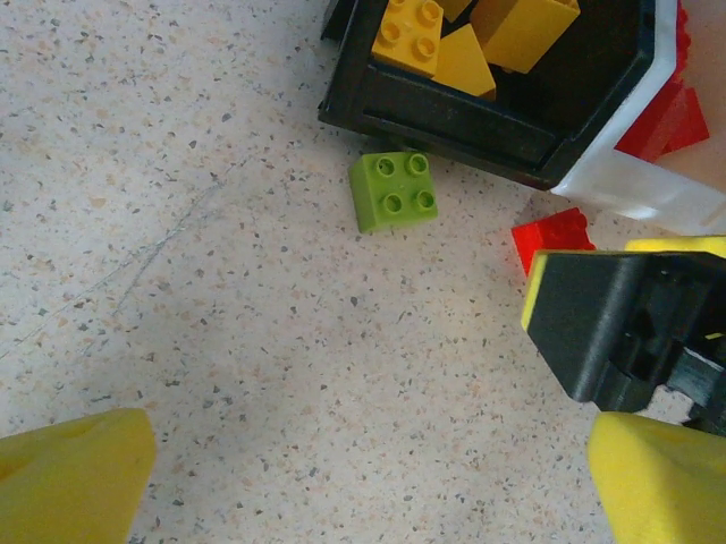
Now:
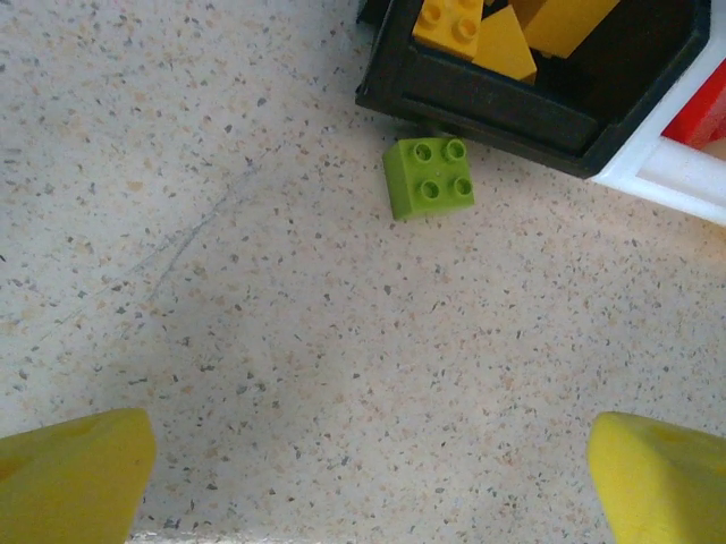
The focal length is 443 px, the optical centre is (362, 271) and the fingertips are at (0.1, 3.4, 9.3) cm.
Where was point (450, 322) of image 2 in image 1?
[417, 332]
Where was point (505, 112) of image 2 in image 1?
[465, 127]
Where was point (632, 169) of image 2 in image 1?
[590, 181]
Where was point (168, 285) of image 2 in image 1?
[132, 300]
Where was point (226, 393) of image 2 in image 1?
[192, 408]
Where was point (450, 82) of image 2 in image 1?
[411, 98]
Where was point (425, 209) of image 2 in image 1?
[390, 222]
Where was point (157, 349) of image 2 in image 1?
[121, 365]
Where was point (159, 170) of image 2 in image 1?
[122, 186]
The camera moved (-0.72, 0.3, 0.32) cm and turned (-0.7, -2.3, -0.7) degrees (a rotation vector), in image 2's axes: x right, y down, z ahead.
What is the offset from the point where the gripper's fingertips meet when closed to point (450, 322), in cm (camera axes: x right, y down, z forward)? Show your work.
In image 1: (417, 332)
Lens distortion: small
With the camera's turn undone = (417, 332) rotated by (0.7, 2.3, 0.7) degrees = (434, 328)
Parallax in x = 434 - 450 = -16 px
Pixels from centre = 434 - 362 = 72 px
Depth = (focal length * move right - pixels from centre * move ahead) / parallax = (443 * (-0.72) - 72 * 0.32) / (-16) = (-318.96 - 23.04) / (-16) = -342 / (-16) = 21.4 cm
Right of the camera = (x - centre x) * depth / focal length = (450 - 362) * 21.4 / 443 = 4.3 cm
Down from the camera = (y - centre y) * depth / focal length = (322 - 271) * 21.4 / 443 = 2.5 cm
Offset = (right, down, depth) - fingertips = (4.3, 2.5, 21.4) - (0.1, 3.4, 9.3) = (4.2, -0.9, 12.1) cm
Between the fingers? no
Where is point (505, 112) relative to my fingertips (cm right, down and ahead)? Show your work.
In image 1: (465, 127)
Lens distortion: small
With the camera's turn undone = (465, 127) rotated by (0.7, 2.3, 0.7) degrees = (486, 121)
Parallax in x = 486 - 505 = -19 px
Pixels from centre = 486 - 362 = 124 px
Depth = (focal length * move right - pixels from centre * move ahead) / parallax = (443 * (-0.72) - 124 * 0.32) / (-19) = (-318.96 - 39.68) / (-19) = -358.64 / (-19) = 18.9 cm
Right of the camera = (x - centre x) * depth / focal length = (505 - 362) * 18.9 / 443 = 6.1 cm
Down from the camera = (y - centre y) * depth / focal length = (112 - 271) * 18.9 / 443 = -6.8 cm
Offset = (right, down, depth) - fingertips = (6.1, -6.8, 18.9) - (0.1, 3.4, 9.3) = (6.0, -10.2, 9.6) cm
Between the fingers? no
